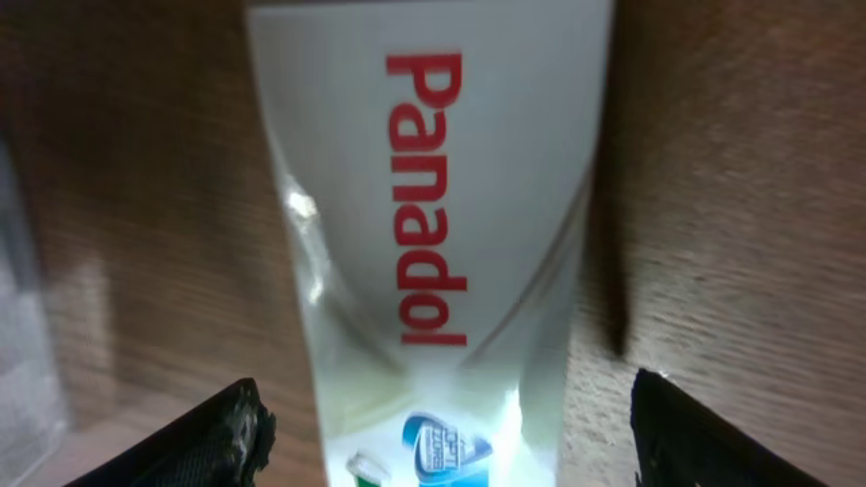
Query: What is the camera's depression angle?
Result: 67 degrees
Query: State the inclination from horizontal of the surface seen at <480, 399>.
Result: 5 degrees
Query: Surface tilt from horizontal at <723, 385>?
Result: 0 degrees
